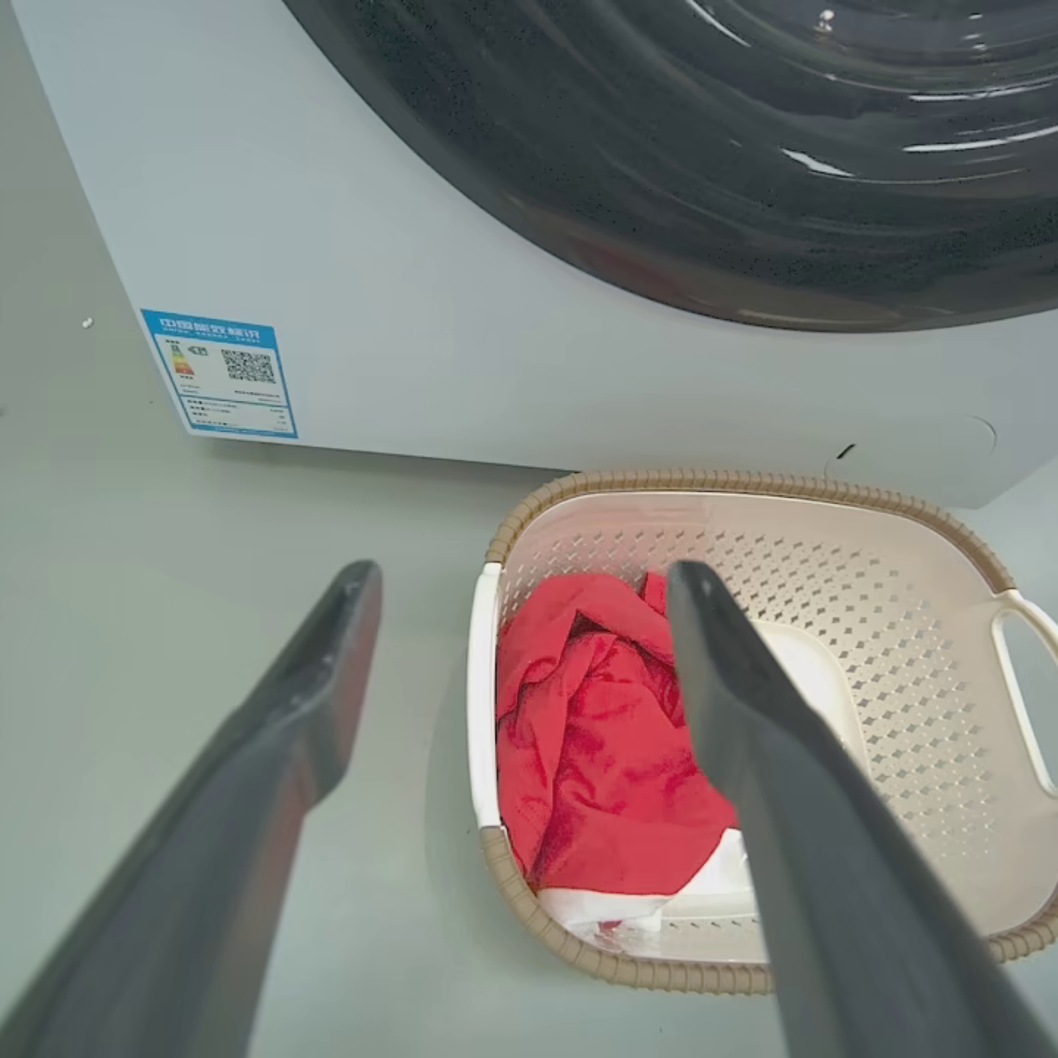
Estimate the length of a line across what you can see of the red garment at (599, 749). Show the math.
True span ≈ 16.0 cm
Edges: (548, 579), (642, 894)
Span in the image = √((642 - 548)² + (894 - 579)²) = 329 px
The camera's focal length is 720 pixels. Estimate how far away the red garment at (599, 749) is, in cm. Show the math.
Depth = focal length · true span / span in the image = 720 · 16.0 / 329 = 35.0 cm
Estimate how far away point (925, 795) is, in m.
0.42
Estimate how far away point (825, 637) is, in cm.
49.2
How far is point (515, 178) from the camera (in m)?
0.28
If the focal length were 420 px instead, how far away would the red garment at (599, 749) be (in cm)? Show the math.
Depth = focal length · true span / span in the image = 420 · 16.0 / 329 = 20.4 cm
